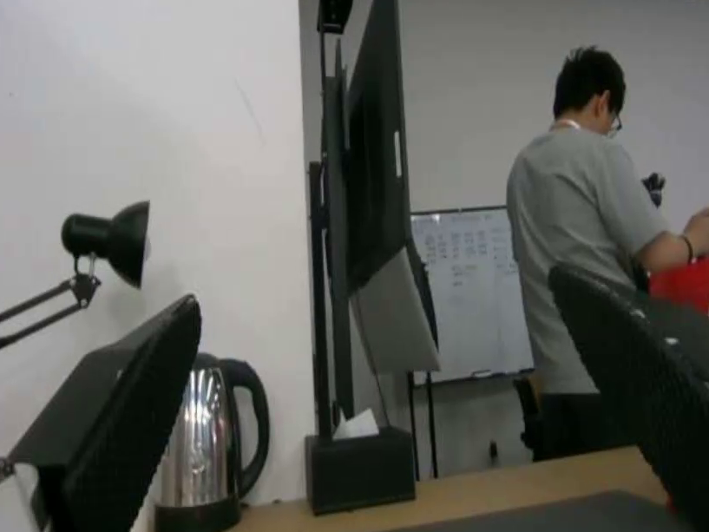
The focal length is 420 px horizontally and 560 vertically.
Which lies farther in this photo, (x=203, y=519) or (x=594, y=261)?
(x=594, y=261)

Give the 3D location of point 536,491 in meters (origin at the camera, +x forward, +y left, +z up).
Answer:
(0.823, -0.348, -0.323)

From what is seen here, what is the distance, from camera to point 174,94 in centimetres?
96.8

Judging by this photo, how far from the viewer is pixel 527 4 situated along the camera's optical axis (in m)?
3.464

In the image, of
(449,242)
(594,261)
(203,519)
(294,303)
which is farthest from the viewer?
(449,242)

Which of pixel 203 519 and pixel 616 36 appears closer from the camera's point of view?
pixel 203 519

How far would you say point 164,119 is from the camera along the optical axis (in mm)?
957

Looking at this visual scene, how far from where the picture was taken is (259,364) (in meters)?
0.931

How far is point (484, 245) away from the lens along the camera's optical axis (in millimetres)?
3132

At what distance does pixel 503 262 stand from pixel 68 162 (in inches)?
111.39

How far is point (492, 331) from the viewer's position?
3077 mm

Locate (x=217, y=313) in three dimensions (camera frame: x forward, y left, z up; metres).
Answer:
(0.930, 0.304, -0.080)

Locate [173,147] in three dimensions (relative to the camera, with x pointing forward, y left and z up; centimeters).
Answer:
(95.4, 41.8, 20.4)

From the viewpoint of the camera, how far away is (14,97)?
0.901 m

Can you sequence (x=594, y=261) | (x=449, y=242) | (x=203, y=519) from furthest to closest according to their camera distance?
(x=449, y=242) → (x=594, y=261) → (x=203, y=519)

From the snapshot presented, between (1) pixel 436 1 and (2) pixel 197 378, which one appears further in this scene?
(1) pixel 436 1

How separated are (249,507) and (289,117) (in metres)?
0.659

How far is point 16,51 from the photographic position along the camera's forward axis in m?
0.910

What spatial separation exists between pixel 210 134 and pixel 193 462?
545mm

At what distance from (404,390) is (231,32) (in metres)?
2.293

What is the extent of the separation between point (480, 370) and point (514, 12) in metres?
2.179

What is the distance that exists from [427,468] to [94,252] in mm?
2580

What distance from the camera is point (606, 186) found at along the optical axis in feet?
3.991
